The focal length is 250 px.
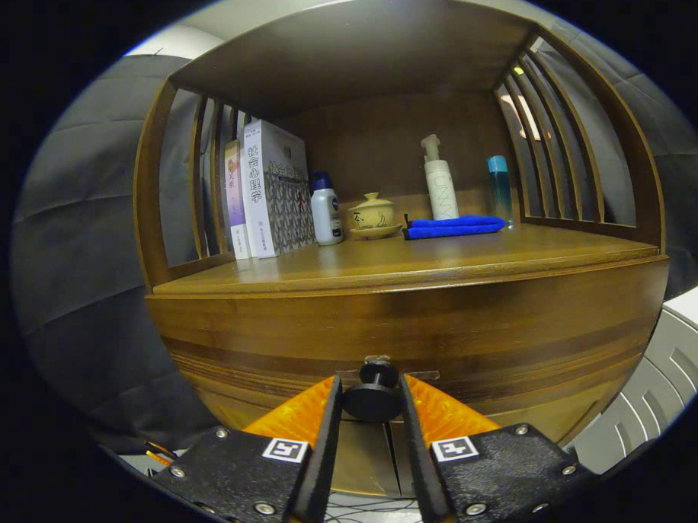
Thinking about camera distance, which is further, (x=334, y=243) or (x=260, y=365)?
(x=334, y=243)

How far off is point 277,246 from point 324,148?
0.297 metres

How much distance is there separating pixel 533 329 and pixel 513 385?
0.055m

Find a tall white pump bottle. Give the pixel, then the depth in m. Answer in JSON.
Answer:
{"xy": [440, 184], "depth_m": 0.377}

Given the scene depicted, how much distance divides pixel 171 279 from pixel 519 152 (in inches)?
24.55

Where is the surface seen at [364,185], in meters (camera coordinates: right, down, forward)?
(0.030, -0.180, 0.493)

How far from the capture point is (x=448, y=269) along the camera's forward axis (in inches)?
5.78

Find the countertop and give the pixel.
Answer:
(446,260)

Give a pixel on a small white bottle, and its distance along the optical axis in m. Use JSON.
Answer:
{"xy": [326, 211], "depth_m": 0.387}

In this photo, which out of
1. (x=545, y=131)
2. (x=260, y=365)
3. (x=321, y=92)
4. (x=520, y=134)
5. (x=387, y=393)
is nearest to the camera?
(x=387, y=393)

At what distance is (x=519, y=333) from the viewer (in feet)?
0.419

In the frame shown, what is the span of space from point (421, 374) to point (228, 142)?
0.482 m

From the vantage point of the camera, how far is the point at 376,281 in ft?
0.524

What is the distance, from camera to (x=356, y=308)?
15.9 centimetres

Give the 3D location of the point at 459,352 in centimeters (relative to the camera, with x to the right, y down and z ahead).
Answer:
(7.1, 6.8, 14.0)

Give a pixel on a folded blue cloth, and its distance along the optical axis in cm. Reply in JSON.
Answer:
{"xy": [456, 227], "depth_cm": 30.7}

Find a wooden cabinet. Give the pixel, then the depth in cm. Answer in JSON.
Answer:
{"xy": [408, 325], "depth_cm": 14.9}

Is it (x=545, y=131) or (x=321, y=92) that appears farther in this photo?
(x=321, y=92)

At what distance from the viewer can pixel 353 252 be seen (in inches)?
11.11

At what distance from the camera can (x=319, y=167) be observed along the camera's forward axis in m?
0.507

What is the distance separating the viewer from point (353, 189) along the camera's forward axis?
500 mm

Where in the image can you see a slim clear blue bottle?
(500, 186)

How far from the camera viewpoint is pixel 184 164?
67.0cm
